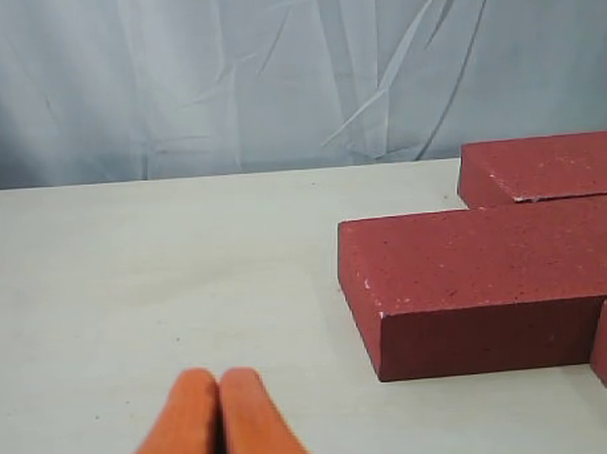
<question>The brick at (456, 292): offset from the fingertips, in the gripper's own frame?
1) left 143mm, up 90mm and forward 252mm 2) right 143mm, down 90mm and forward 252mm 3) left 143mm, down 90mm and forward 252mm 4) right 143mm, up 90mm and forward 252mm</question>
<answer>2</answer>
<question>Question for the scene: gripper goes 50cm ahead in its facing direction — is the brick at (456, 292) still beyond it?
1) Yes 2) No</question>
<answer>2</answer>
